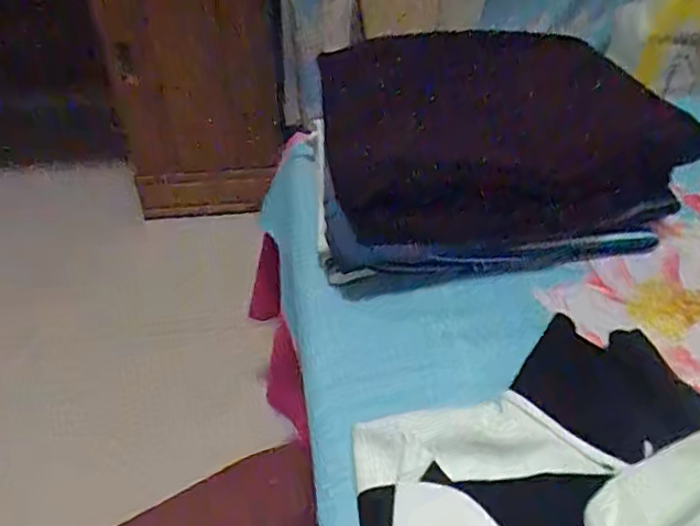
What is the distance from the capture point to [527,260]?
0.532 m

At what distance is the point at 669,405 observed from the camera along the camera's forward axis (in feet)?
1.407

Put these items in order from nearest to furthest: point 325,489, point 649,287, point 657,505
1. point 657,505
2. point 325,489
3. point 649,287

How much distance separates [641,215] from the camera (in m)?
0.526

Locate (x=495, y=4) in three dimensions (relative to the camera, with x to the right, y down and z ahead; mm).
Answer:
(295, -521, 1294)

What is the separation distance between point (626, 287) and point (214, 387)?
1.109 feet

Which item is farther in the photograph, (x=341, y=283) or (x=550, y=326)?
(x=341, y=283)

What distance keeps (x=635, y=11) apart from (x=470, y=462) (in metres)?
1.135

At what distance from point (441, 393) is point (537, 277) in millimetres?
141

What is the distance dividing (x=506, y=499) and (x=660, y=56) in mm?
1115

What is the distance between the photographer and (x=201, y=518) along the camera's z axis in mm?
446

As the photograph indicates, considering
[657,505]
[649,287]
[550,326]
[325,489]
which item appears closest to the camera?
[657,505]

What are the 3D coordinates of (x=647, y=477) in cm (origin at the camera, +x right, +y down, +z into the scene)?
(18.4, 13.3, 38.7)

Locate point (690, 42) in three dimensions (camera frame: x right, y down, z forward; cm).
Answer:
(63.9, -41.4, 119.0)

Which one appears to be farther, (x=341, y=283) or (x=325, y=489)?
(x=341, y=283)

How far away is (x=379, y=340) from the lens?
49.4 cm

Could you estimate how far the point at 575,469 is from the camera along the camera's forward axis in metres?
0.407

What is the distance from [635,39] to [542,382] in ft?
3.422

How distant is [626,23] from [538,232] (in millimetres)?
936

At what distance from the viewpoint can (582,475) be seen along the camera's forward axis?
40.4 cm

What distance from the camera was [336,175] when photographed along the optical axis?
50.3 centimetres

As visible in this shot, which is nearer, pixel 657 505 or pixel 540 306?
pixel 657 505

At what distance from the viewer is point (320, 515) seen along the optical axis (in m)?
0.414
